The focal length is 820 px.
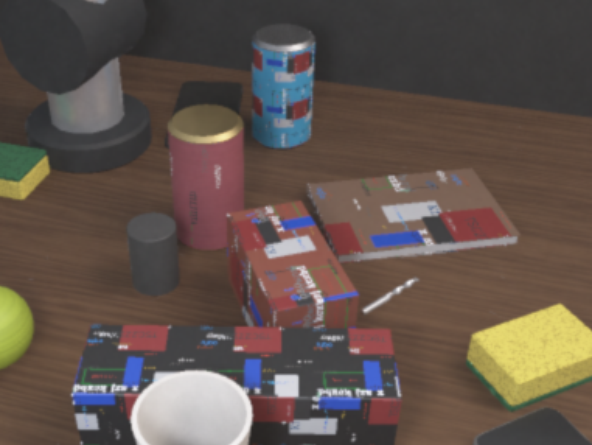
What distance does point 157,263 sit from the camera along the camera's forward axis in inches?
27.10

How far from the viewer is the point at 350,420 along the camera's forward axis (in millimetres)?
535

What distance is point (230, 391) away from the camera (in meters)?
0.492

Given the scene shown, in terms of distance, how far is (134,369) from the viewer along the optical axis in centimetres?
53.6

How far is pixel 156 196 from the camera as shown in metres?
0.836

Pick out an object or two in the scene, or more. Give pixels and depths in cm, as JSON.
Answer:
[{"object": "book", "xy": [409, 215], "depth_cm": 80.2}]

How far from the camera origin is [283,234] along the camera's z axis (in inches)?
26.24
